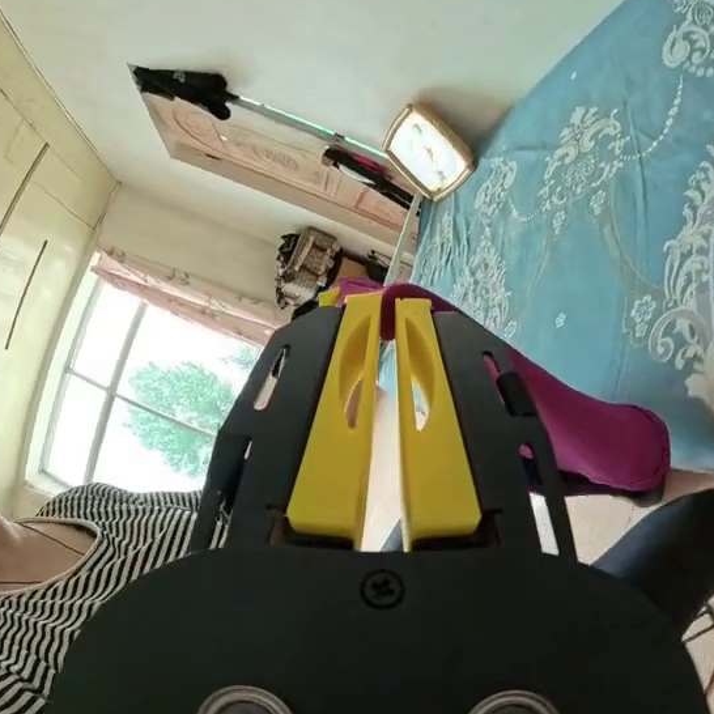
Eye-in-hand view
Query: Tell me the distance from the camera to point (153, 593).
Result: 0.05m
Query: How far is point (126, 347) from me, looking through this camera?
Result: 3.80m
Query: Between point (338, 504) and point (126, 347), how far is it?
Result: 4.59m
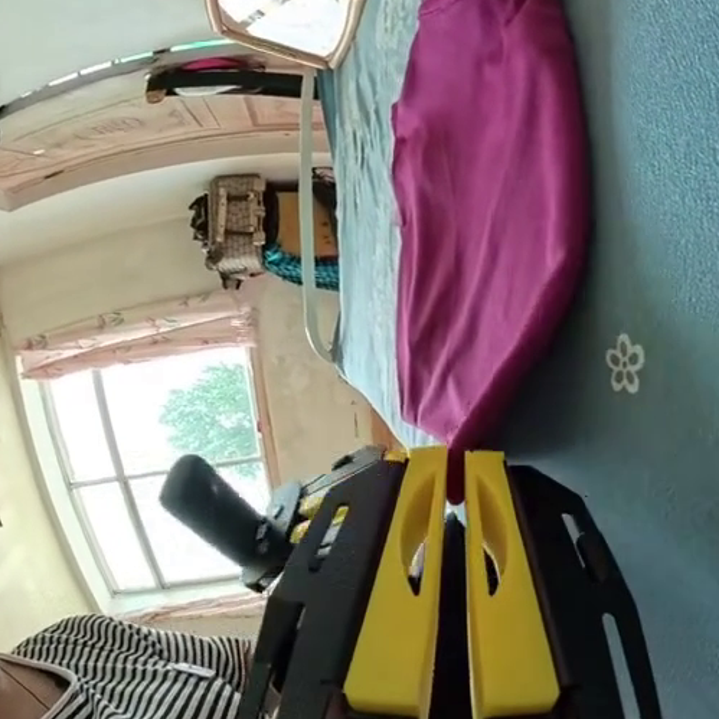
Query: Tell me the distance from the camera to point (115, 414).
Result: 3.63m
Query: How far is point (137, 456) from me, looking through this camera?
Result: 3.73m
Query: Between point (693, 424) and point (137, 456), how far is it?
Result: 4.40m
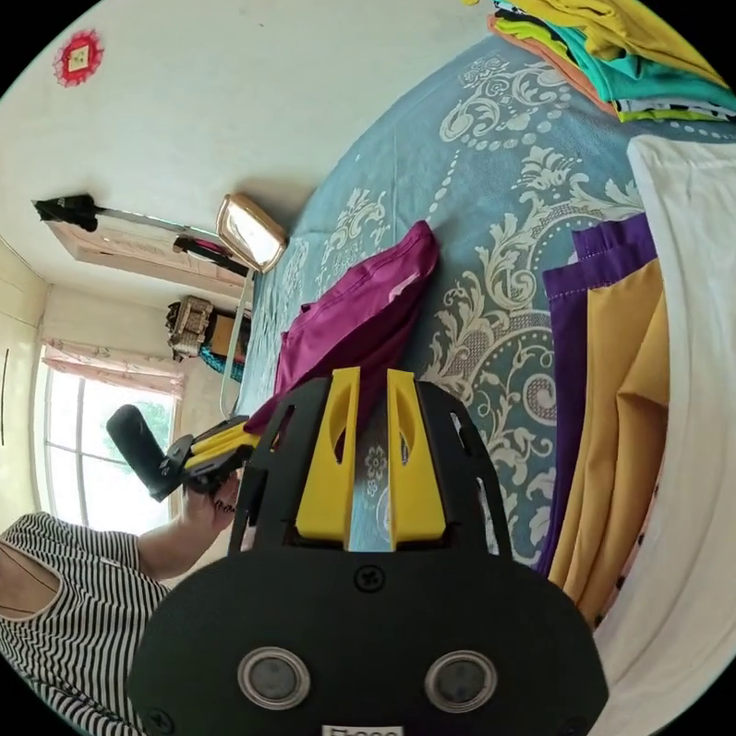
Query: Tell me the distance from the camera to point (327, 488).
Result: 0.07m
Query: How far is point (322, 274) from me, looking through this camera?
Result: 0.64m
Query: Between point (322, 274) and point (199, 365), how far is it?
Result: 3.40m
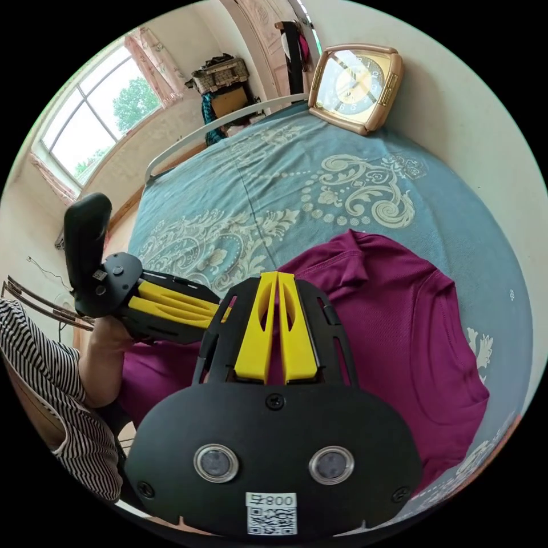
Query: Tell me the distance from the camera to point (410, 325).
Result: 0.17m
Query: How far is point (326, 156) from me, looking through this camera?
Result: 0.34m
Query: Between point (286, 151) and point (325, 186), how far is it?
Result: 0.22m
